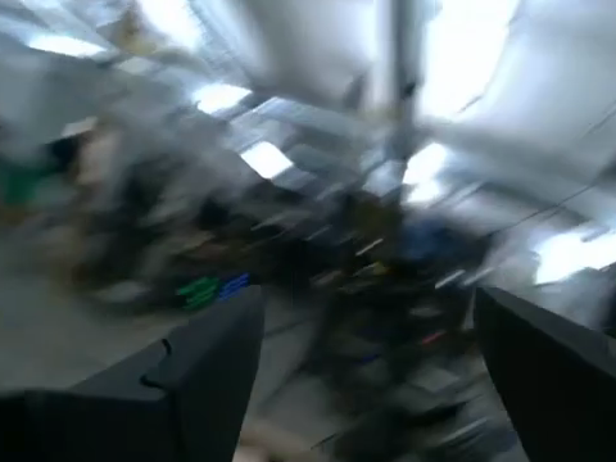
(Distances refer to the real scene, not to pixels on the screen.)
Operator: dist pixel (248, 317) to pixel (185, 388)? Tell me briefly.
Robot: Estimated: 2.9 centimeters.
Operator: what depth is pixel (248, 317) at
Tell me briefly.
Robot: 9.2 centimeters or so.
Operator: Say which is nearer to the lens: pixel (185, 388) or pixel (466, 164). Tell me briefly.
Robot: Pixel (185, 388) is closest.
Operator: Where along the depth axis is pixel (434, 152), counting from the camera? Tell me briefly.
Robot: About 274.2 centimeters.
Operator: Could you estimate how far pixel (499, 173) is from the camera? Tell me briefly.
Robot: Around 268.9 centimeters.
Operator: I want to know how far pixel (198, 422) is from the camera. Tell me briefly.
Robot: Depth: 6.9 centimeters.
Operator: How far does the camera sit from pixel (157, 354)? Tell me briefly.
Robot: Its depth is about 7.0 centimeters.
